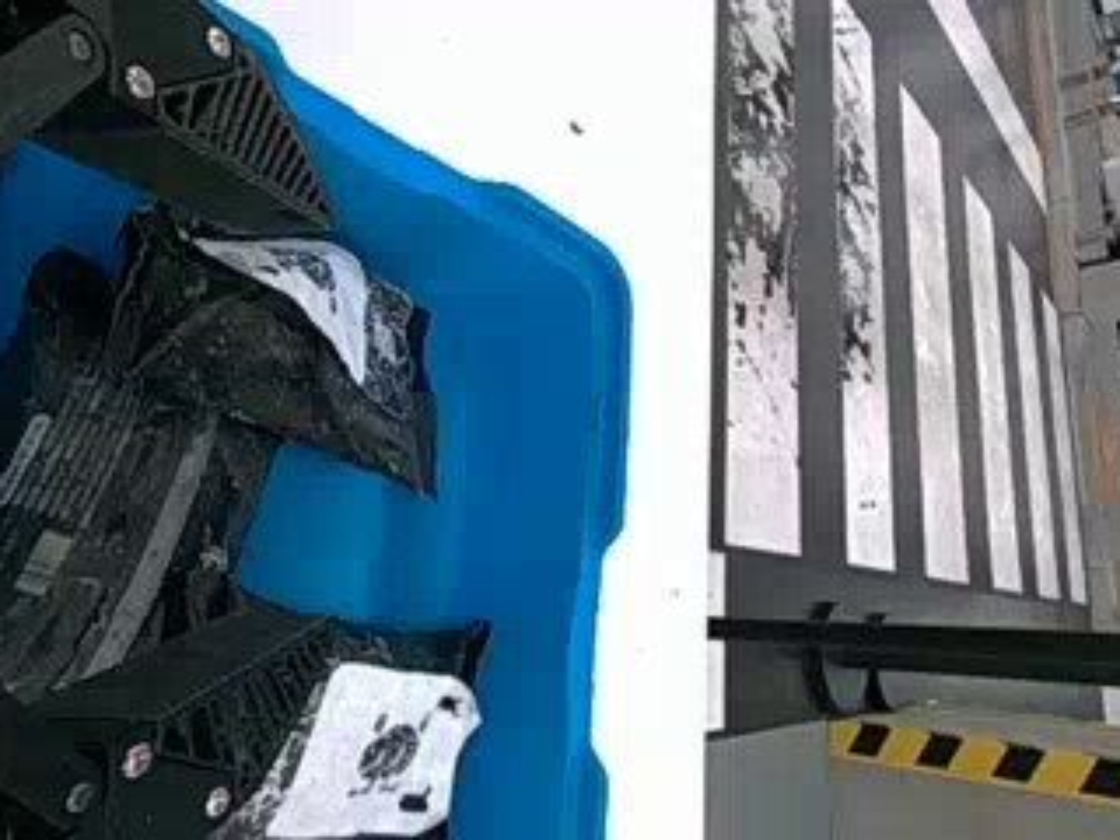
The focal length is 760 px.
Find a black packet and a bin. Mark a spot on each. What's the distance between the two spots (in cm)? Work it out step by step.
Black packet: pixel (222, 344), depth ≈ 20.8 cm
Bin: pixel (365, 551), depth ≈ 29.6 cm
Difference in the image plane ≈ 7.3 cm
Depth difference = 29.6 - 20.8 = 8.8 cm
Total distance = sqrt(difference in the image plane^2 + depth difference^2) = sqrt(7.3^2 + 8.8^2) = 11.4 cm
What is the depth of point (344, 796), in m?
0.234
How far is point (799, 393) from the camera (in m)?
2.305
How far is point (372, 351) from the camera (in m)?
0.255
